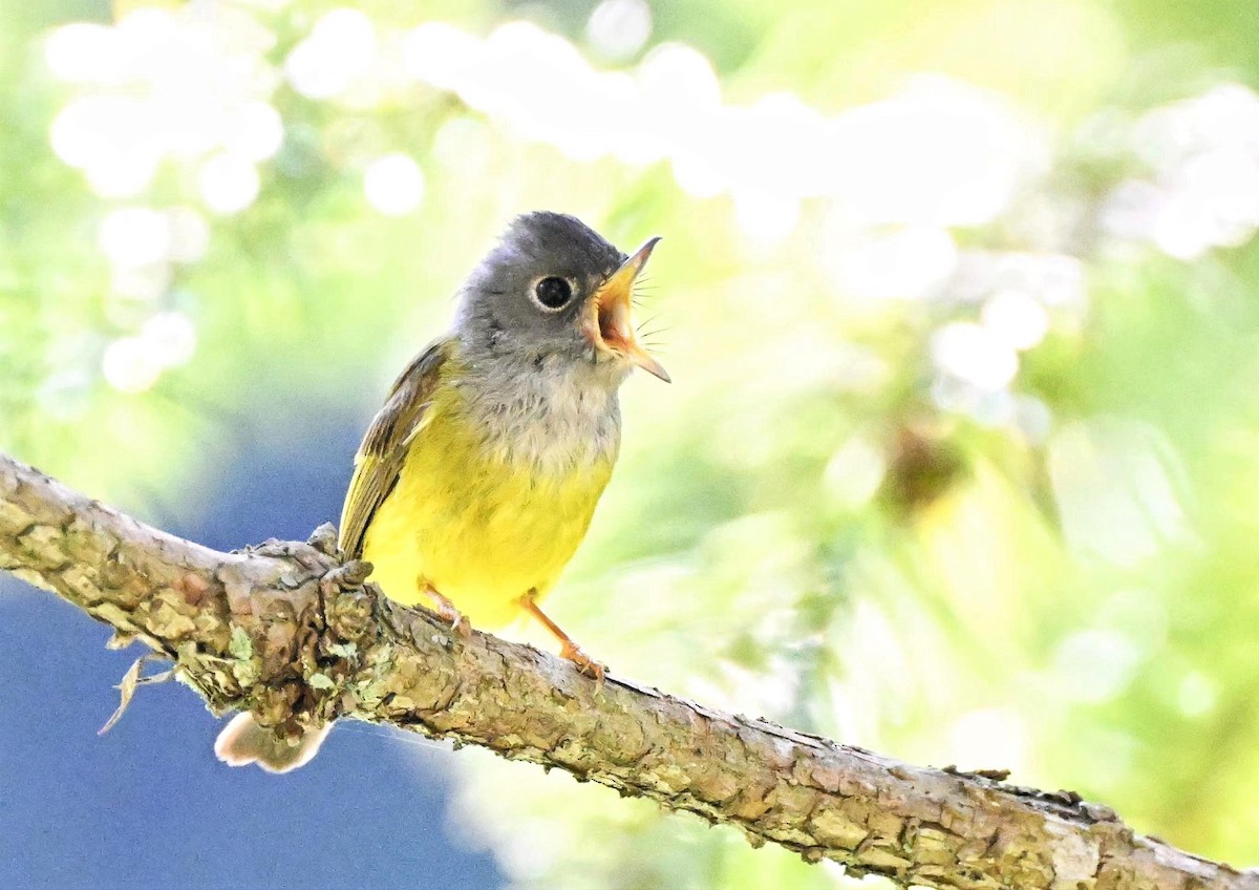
Operator: To pick up the small bird at pixel (x=493, y=446), how wide is it across? Use a full sentence.
Robot: The real width of the small bird at pixel (x=493, y=446) is roughly 3.5 cm.
Operator: What's the range from the camera to the small bird at pixel (x=493, y=446)? Use a full sentence.
Robot: The small bird at pixel (x=493, y=446) has a depth from the camera of 28.4 cm.
